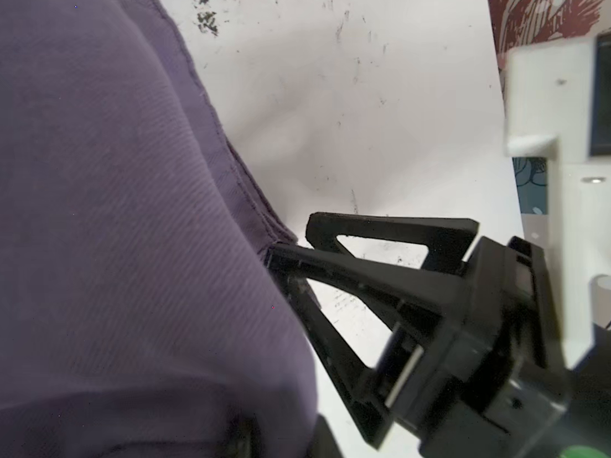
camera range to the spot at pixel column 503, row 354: 12cm
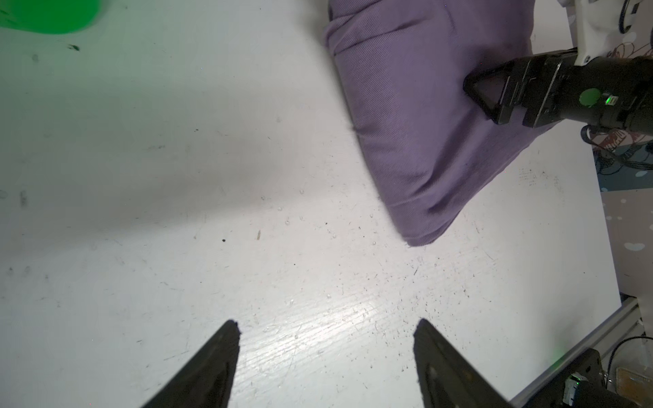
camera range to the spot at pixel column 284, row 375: 21cm
